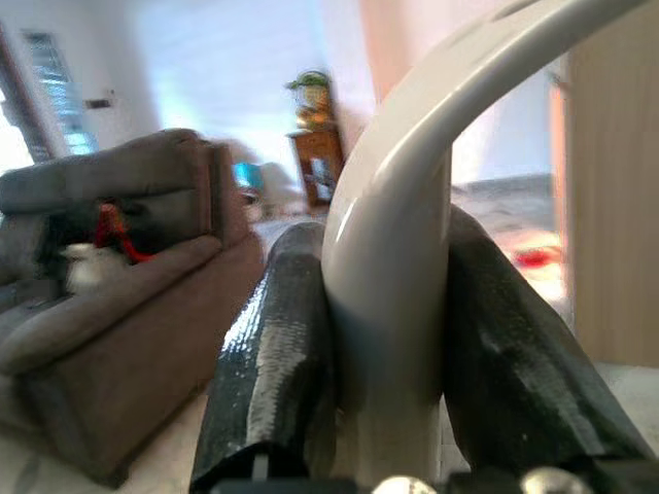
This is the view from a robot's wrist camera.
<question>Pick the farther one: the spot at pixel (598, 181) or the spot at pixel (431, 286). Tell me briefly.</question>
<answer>It would be the spot at pixel (598, 181).</answer>
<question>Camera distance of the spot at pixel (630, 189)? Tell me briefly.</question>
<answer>The spot at pixel (630, 189) sits about 98.9 cm away.</answer>
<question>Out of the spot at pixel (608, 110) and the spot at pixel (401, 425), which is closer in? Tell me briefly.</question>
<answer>It's the spot at pixel (401, 425).</answer>
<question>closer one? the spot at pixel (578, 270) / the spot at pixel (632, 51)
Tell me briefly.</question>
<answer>The spot at pixel (632, 51).</answer>
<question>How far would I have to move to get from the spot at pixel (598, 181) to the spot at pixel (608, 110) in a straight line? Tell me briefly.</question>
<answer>About 16.8 cm apart.</answer>
